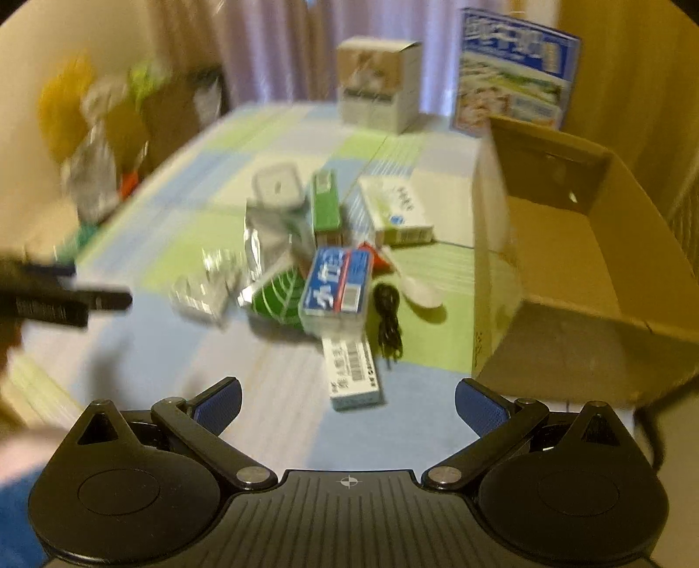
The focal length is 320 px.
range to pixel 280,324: 326 millimeters
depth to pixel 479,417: 104 millimeters
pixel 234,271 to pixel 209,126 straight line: 1466 millimeters
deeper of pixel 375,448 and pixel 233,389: pixel 375,448
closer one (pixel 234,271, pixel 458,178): pixel 234,271
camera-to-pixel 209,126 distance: 1393 millimeters
